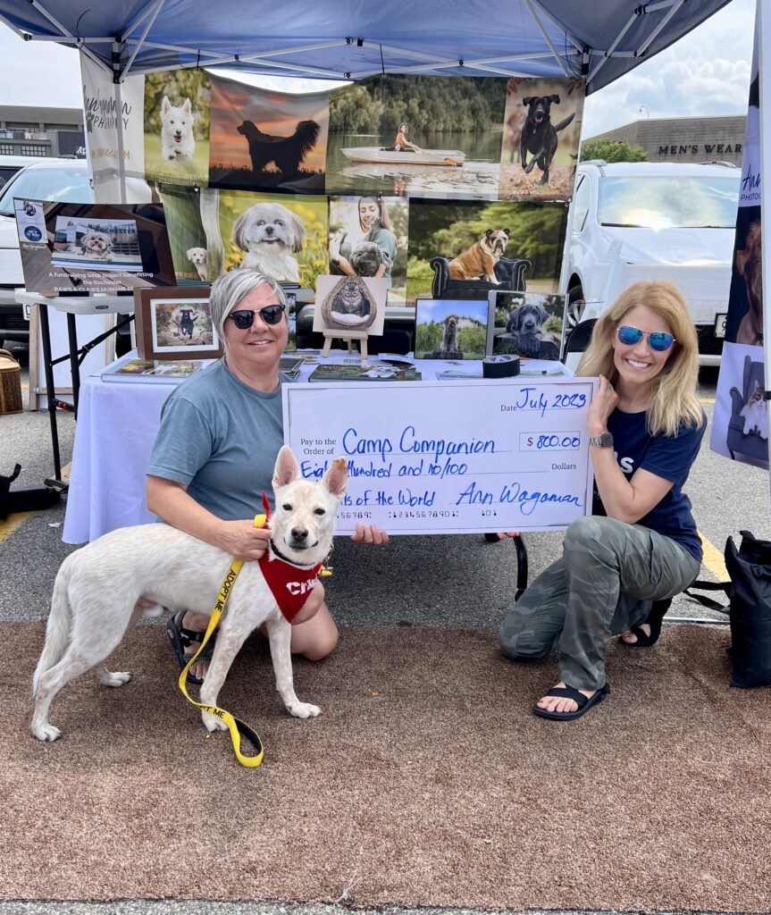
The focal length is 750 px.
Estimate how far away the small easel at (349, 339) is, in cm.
393.2
